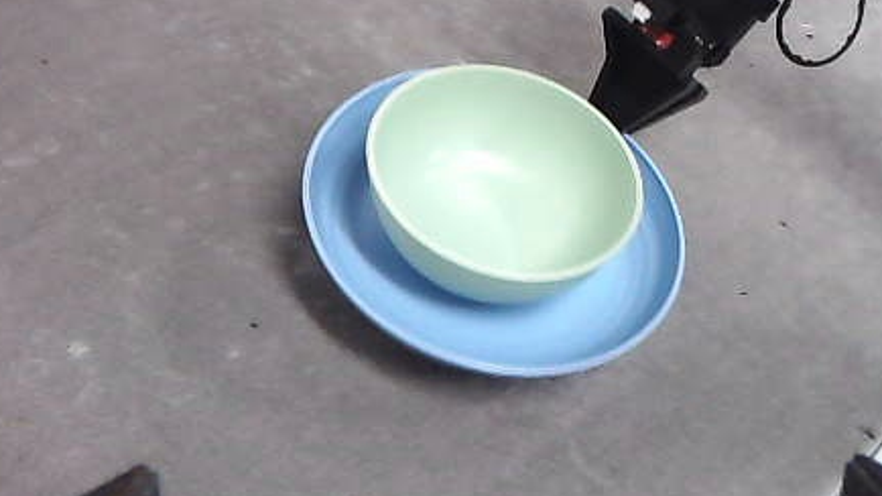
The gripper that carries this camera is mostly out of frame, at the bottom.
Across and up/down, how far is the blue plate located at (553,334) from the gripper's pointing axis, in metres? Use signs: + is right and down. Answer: (+0.024, +0.132)
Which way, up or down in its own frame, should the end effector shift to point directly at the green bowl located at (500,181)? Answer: down
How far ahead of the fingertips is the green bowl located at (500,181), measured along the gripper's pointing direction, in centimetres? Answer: 41.0
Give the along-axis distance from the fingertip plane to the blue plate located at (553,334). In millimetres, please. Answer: 335
